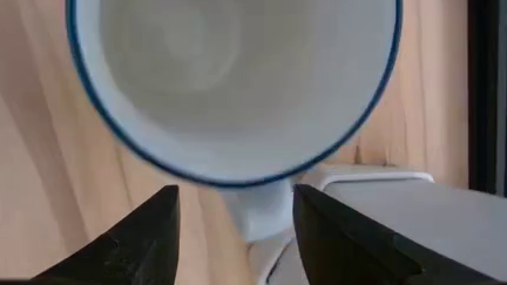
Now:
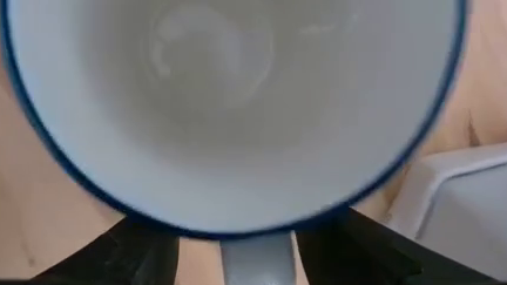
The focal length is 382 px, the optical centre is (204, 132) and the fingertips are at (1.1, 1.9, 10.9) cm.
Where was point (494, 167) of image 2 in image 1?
[368, 180]
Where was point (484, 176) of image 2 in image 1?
[359, 186]
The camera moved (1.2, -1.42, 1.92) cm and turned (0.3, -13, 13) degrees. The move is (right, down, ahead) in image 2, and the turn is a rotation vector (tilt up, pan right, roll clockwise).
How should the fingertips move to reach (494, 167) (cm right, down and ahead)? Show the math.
In image 1: (368, 180)
Lens distortion: small
Without the rotation = (368, 180) rotated by (-0.3, 13, -13) degrees = (492, 135)
Disparity in y = 135 - 167 = -32 px
Pixels from centre = 135 - 132 = 3 px
Depth = (focal length * move down - pixels from centre * move ahead) / disparity = (382 * (-1.42) - 3 * 1.92) / (-32) = (-542.44 - 5.76) / (-32) = -548.2 / (-32) = 17.1 cm
Right of the camera ~ 13.2 cm
Down from the camera ~ 1.6 cm
From the fingertips = (right, down, depth) - fingertips = (13.2, 1.6, 17.1) - (1.1, 1.9, 10.9) = (12.1, -0.3, 6.2) cm
If I closed now, would that point be between the fingertips? no
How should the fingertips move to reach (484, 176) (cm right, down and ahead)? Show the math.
In image 1: (359, 186)
Lens distortion: small
Without the rotation = (359, 186) rotated by (-0.3, 13, -13) degrees = (482, 144)
Disparity in y = 144 - 176 = -32 px
Pixels from centre = 144 - 132 = 12 px
Depth = (focal length * move down - pixels from centre * move ahead) / disparity = (382 * (-1.42) - 12 * 1.92) / (-32) = (-542.44 - 23.04) / (-32) = -565.48 / (-32) = 17.7 cm
Right of the camera ~ 13.2 cm
Down from the camera ~ 2.0 cm
From the fingertips = (right, down, depth) - fingertips = (13.2, 2.0, 17.7) - (1.1, 1.9, 10.9) = (12.1, 0.1, 6.8) cm
If I closed now, would that point be between the fingertips? no
